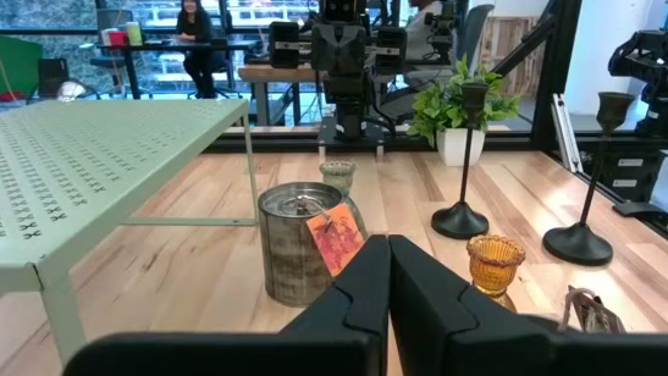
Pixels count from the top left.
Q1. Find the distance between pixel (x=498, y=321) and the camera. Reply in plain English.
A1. The camera is separated from pixel (x=498, y=321) by 2.4 inches.

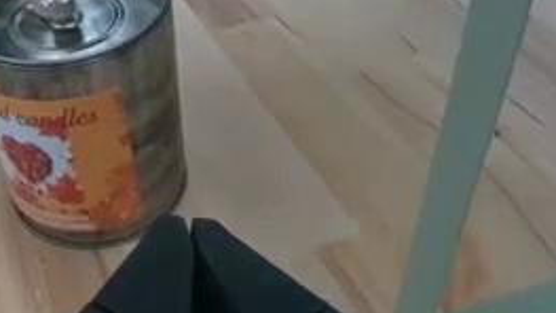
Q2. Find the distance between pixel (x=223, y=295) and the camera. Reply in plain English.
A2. The camera is separated from pixel (x=223, y=295) by 3.1 inches.

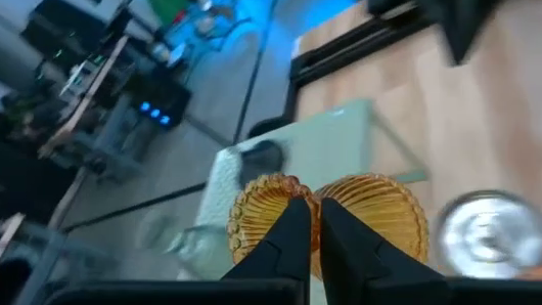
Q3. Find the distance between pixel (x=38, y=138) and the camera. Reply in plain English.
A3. The camera is separated from pixel (x=38, y=138) by 143.5 inches.

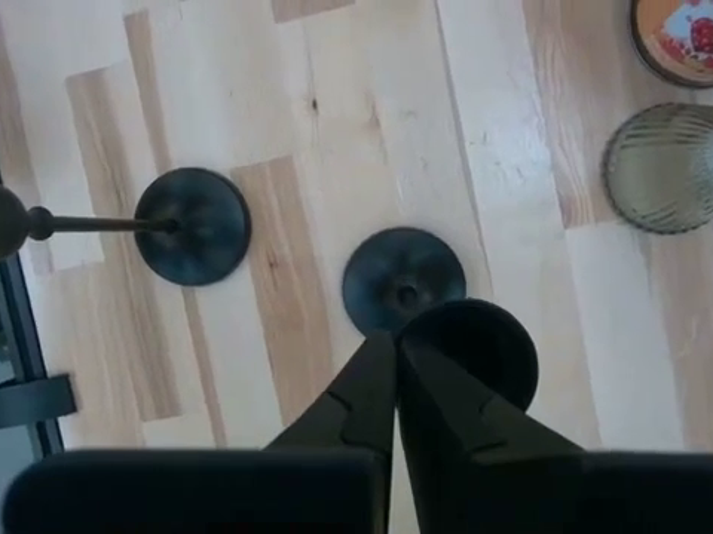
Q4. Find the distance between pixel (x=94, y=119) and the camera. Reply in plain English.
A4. The camera is separated from pixel (x=94, y=119) by 10.9 inches.

